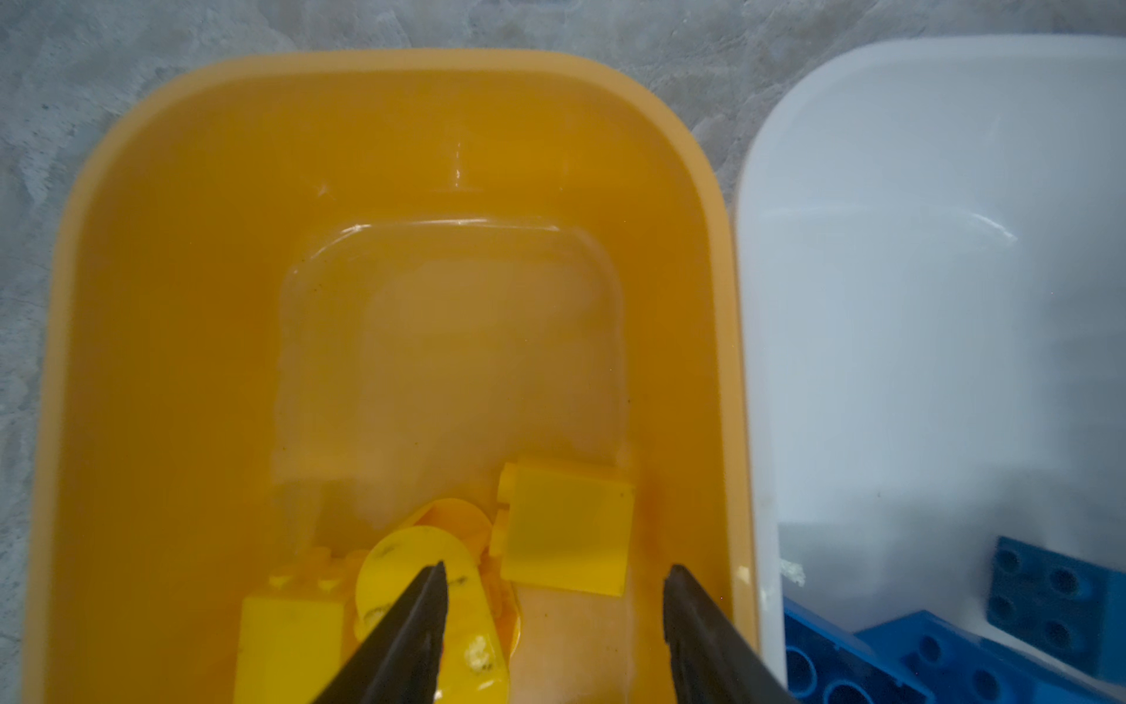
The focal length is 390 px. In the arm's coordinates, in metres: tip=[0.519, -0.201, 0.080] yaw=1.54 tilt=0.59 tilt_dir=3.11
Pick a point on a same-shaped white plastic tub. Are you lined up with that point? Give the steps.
Same-shaped white plastic tub: pixel (913, 244)
Where the gripper would land: (550, 546)
Offset right in the picture ~ 0.148 m
Offset up in the picture ~ 0.102 m
Picture right, in the arm's axes = (cos(yaw), sin(yaw)) = (cos(1.54), sin(1.54)) = (0.031, 1.000)
Picture up, in the arm's axes = (-sin(yaw), cos(yaw)) = (-1.000, 0.031)
Move = offset right * picture right + offset up * picture up = 0.148 * (0.031, 1.000) + 0.102 * (-1.000, 0.031) = (-0.097, 0.151) m
New position = tip + move = (0.519, -0.201) + (-0.097, 0.151) = (0.422, -0.050) m
Distance to move = sqrt((-0.097)**2 + 0.151**2) = 0.179 m
Lined up (within 0.02 m)? 0.179 >= 0.02, so no
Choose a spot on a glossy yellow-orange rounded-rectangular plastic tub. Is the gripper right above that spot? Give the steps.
Glossy yellow-orange rounded-rectangular plastic tub: pixel (182, 305)
Where the gripper would land: (550, 546)
Offset right in the picture ~ -0.110 m
Offset up in the picture ~ 0.070 m
Picture right, in the arm's axes = (cos(yaw), sin(yaw)) = (cos(1.54), sin(1.54)) = (0.031, 1.000)
Picture up, in the arm's axes = (-sin(yaw), cos(yaw)) = (-1.000, 0.031)
Move = offset right * picture right + offset up * picture up = -0.110 * (0.031, 1.000) + 0.070 * (-1.000, 0.031) = (-0.073, -0.108) m
New position = tip + move = (0.519, -0.201) + (-0.073, -0.108) = (0.446, -0.309) m
Distance to move = sqrt((-0.073)**2 + (-0.108)**2) = 0.130 m
Lined up (within 0.02 m)? 0.130 >= 0.02, so no
